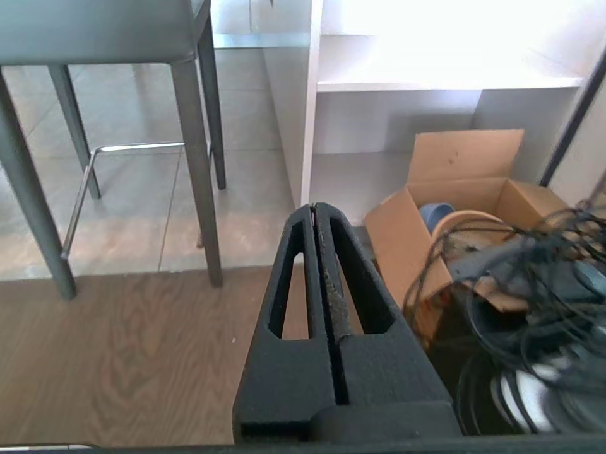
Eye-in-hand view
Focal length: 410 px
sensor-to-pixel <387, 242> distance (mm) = 873
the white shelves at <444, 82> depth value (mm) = 799
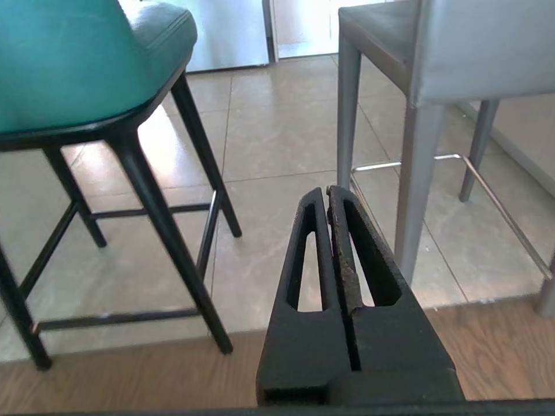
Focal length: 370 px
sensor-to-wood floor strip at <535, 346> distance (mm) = 734
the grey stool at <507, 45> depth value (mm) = 419
